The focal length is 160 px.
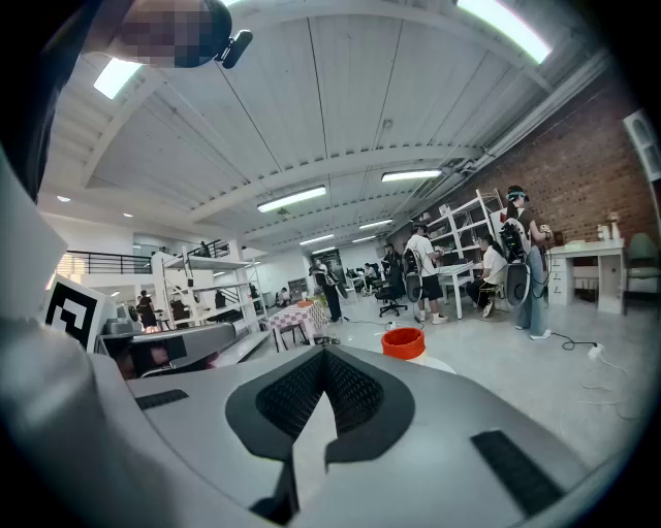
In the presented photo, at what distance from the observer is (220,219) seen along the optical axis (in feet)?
9.22

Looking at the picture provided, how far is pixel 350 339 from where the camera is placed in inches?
96.37

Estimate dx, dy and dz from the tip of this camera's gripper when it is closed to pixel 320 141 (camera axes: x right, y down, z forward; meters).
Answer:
(-0.084, -1.686, 1.583)

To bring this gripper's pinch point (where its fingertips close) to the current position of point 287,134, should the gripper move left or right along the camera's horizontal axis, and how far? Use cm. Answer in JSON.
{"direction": "left", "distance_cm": 46.1}

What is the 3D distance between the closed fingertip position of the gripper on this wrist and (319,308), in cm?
263.9

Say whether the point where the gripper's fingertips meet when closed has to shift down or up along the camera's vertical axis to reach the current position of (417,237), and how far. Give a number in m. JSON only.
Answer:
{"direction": "up", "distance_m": 0.509}

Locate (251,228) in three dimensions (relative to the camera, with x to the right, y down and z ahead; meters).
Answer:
(-2.030, -1.041, 3.830)

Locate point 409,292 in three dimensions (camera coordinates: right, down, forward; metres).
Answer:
(1.272, 0.390, 2.239)

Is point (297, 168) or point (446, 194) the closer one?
point (297, 168)

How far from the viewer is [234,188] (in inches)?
83.37

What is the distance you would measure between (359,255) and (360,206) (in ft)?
6.64

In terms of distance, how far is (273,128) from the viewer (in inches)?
51.65

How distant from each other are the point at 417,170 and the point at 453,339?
2.63 m

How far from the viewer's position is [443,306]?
255.5 cm

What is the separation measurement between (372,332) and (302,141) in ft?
9.99

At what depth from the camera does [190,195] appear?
1827 millimetres

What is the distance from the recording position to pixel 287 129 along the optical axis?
4.533 ft

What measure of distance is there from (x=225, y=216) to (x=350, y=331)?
3406mm

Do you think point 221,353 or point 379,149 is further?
point 221,353

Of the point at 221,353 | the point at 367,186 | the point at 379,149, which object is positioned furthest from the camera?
the point at 367,186

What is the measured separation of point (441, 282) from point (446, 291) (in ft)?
1.98

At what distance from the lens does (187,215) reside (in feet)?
7.06

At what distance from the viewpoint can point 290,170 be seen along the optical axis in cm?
206.7

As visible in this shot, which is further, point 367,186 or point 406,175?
point 367,186

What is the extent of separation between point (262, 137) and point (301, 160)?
67.6 centimetres

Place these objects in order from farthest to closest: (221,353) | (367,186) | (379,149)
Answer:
(367,186) > (221,353) > (379,149)

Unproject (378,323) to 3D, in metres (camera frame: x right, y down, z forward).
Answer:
(0.974, 1.076, 2.806)
